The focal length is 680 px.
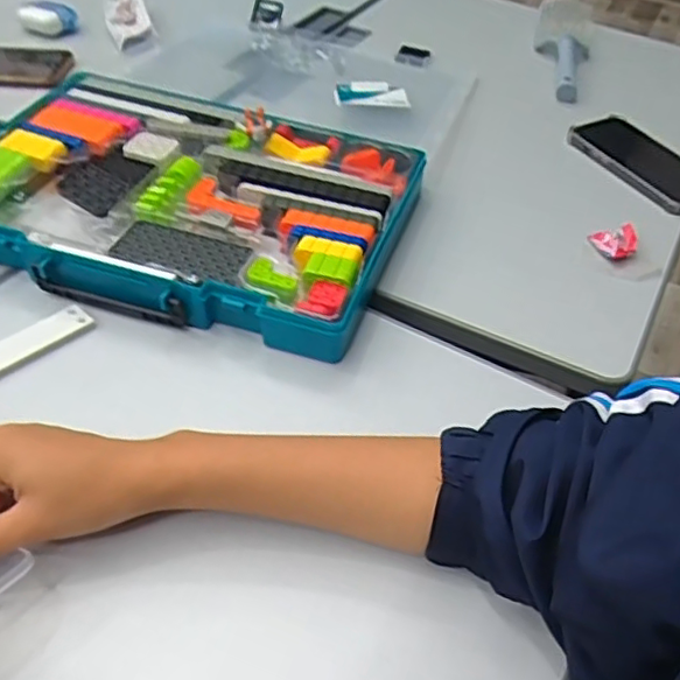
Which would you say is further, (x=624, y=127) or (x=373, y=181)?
(x=624, y=127)

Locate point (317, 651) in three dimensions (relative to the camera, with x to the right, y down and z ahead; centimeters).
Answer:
(-1.2, 16.8, 35.2)

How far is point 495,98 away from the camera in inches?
33.05

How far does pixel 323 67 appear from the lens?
827mm

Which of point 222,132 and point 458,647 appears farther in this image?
point 222,132

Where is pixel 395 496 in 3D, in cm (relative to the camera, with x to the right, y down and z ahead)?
(3.1, 8.7, 36.9)

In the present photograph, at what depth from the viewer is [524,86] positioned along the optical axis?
842 mm

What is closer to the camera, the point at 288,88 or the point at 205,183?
the point at 205,183

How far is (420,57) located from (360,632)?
730 millimetres

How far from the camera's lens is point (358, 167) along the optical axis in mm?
638

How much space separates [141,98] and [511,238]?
510 mm

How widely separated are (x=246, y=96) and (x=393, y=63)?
204 millimetres

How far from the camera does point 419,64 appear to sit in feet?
2.891

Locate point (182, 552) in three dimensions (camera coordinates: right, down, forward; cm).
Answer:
(-9.1, 12.4, 39.2)

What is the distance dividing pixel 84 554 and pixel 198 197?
0.313 m

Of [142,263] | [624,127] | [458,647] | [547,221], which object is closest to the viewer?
[458,647]

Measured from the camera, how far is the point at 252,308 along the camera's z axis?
19.83 inches

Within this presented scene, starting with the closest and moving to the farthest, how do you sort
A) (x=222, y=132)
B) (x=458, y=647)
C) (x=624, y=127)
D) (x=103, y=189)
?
(x=458, y=647)
(x=103, y=189)
(x=222, y=132)
(x=624, y=127)

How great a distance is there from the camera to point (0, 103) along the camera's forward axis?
30.28 inches

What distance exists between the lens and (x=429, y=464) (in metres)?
0.374

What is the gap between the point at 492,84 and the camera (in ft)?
2.768

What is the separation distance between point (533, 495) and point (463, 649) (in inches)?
4.00

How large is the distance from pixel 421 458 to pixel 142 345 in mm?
246
